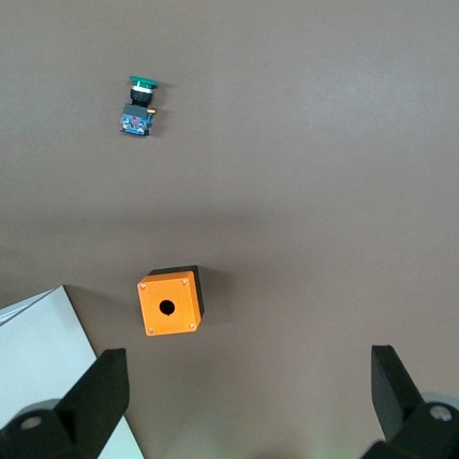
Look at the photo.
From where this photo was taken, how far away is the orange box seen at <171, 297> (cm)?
roughly 56.9 centimetres
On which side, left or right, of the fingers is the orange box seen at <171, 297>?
left
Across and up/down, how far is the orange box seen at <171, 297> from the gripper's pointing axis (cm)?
left: 13.1 centimetres; down: 11.6 centimetres
